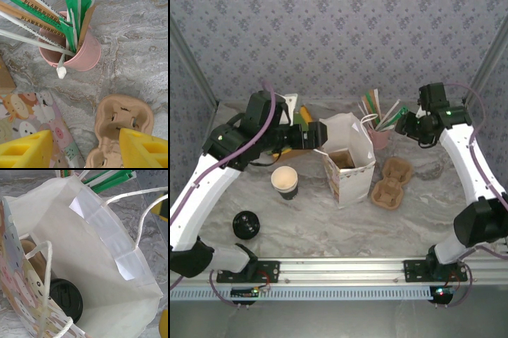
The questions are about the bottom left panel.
The takeout coffee at 66,300 lies ahead of the gripper tips, along the gripper axis, by 7.9 inches.
Along the tool axis, the open white paper bag at 96,264 sits beyond the tool tip by 8.7 inches.
In the left-right direction, the open white paper bag at 96,264 is displaced from the claw by 2.4 inches right.
The off-center distance of the takeout coffee at 66,300 from the gripper centerline is 0.3 inches right.
